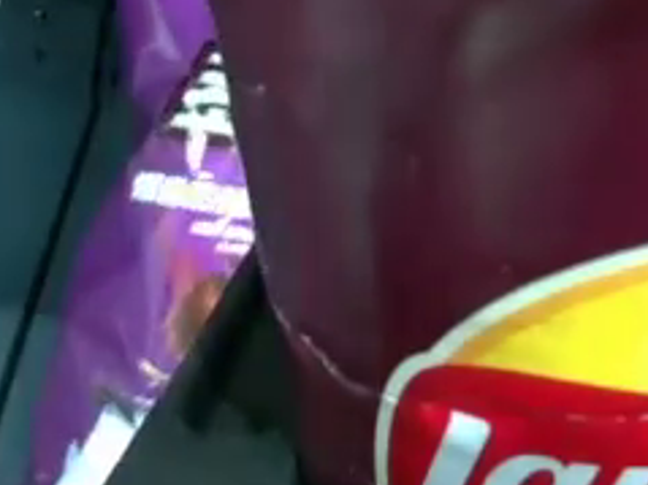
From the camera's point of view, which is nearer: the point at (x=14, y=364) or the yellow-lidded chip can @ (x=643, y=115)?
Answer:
Going with the yellow-lidded chip can @ (x=643, y=115).
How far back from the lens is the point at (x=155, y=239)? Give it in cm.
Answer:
The depth is 27.9 centimetres.
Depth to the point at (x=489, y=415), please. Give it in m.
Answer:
I'd estimate 0.063 metres.
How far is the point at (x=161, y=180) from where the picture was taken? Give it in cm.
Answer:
Approximately 27.9 centimetres.
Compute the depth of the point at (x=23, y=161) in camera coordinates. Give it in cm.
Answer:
45.7 centimetres.
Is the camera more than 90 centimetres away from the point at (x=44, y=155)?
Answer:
no
